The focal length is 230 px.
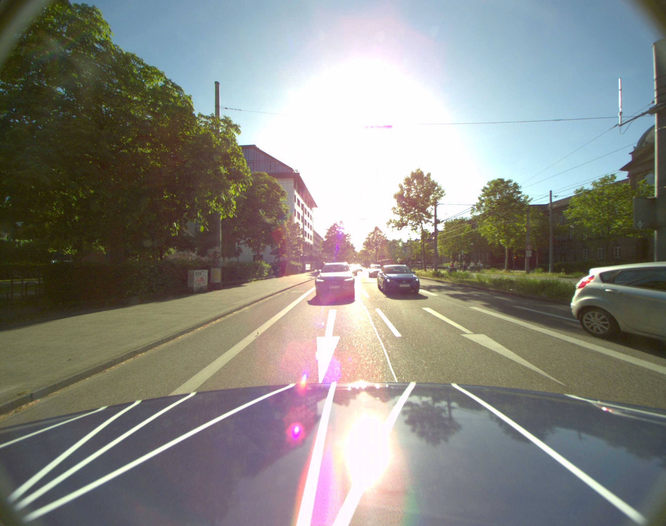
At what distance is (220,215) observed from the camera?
11.4 meters

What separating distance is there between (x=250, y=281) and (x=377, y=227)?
2185 inches

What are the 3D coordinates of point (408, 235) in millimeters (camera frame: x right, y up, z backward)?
(8653, 3491, -27185)

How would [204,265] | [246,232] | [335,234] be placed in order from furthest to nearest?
[335,234]
[246,232]
[204,265]

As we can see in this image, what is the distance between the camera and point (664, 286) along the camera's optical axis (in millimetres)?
3848

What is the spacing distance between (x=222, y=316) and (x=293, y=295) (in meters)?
5.57

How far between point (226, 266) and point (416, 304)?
40.5 feet

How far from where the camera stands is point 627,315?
4.00 meters

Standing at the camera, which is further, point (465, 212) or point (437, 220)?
point (437, 220)

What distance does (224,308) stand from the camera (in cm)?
873

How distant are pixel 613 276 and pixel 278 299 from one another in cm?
1094

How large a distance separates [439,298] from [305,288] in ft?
29.2

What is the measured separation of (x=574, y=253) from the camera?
2242 inches

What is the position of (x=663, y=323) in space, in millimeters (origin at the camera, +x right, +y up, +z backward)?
(5057, -893, -3595)

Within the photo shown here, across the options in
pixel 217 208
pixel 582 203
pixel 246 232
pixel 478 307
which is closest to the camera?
pixel 478 307

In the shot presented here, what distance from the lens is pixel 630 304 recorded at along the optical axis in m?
3.96

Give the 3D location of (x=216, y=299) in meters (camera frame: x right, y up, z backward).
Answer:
(-5.34, -1.55, -10.64)

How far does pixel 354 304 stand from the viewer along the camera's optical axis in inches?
388

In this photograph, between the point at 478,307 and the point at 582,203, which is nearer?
the point at 478,307

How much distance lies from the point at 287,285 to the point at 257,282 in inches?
134

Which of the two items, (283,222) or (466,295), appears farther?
(283,222)

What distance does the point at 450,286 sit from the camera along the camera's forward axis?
15390mm

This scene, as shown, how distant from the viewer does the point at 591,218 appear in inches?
1080
